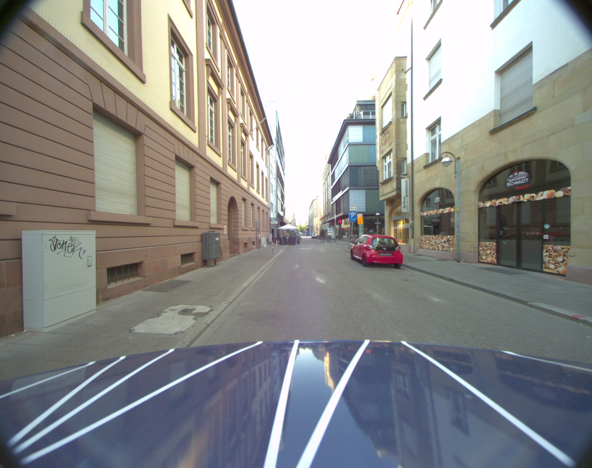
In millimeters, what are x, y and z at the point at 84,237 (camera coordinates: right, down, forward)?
(-4069, 21, 3979)

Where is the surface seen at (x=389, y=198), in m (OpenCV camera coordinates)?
(6.66, -2.70, 15.06)

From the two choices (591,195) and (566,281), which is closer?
(591,195)

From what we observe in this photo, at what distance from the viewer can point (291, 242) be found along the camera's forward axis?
25.8m

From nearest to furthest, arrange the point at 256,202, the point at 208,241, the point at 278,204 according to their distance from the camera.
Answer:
the point at 208,241
the point at 256,202
the point at 278,204

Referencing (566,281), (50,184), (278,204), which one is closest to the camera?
(50,184)

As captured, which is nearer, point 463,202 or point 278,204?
point 463,202

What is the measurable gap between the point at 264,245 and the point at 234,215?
8.29 m

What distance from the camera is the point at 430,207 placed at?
12.7 meters

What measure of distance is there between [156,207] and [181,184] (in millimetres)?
1980

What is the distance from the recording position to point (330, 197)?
50540 millimetres

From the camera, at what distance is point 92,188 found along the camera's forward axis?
14.3 feet

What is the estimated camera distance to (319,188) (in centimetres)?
7349

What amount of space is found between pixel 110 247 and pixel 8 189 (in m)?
1.80

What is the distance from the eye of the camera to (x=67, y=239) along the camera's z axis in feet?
12.1

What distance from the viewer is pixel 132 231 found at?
5118 mm

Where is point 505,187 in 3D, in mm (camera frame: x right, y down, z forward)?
(7399, -1726, 7396)

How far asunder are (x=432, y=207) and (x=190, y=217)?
13196 millimetres

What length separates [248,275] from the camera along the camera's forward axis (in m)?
8.21

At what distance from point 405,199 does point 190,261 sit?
12.8m

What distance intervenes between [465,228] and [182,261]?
1159 centimetres

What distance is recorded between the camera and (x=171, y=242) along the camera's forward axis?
6668mm

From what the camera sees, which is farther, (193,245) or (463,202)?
(463,202)
